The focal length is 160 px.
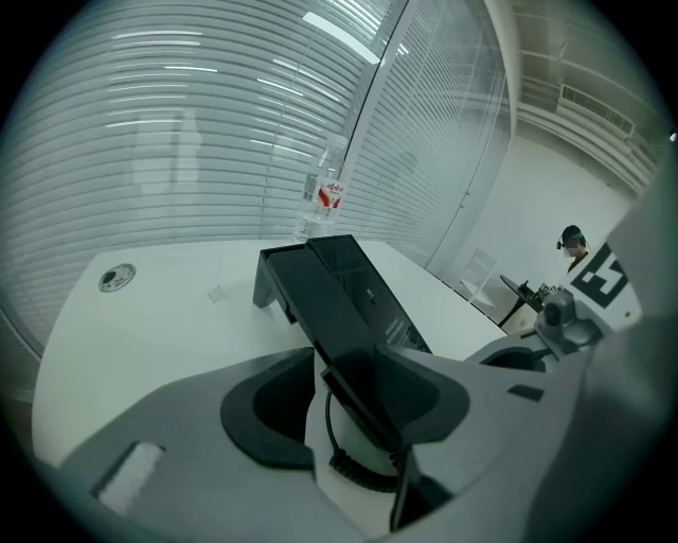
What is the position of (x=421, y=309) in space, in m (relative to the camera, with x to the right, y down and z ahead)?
(0.167, 0.080, 0.304)

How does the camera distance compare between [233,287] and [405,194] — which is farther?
[405,194]

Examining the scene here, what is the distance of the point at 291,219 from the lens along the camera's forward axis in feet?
1.268

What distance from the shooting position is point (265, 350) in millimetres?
156

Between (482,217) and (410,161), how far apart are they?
186.6 centimetres

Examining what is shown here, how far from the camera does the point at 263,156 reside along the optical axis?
0.264m

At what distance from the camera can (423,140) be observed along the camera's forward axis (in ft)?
1.481

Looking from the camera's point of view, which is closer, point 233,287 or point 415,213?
point 233,287

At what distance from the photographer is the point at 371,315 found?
0.482 ft

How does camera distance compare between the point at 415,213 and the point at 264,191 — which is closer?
the point at 264,191

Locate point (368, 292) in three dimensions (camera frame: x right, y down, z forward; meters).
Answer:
(0.029, 0.022, 0.162)

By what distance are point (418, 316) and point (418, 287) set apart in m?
0.116

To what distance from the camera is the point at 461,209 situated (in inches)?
39.06

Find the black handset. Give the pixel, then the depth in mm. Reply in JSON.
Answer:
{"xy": [328, 308], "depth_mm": 121}

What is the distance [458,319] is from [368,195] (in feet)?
1.423

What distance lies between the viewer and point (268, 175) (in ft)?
0.966

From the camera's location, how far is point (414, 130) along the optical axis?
0.409 m

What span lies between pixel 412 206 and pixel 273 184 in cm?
57.9
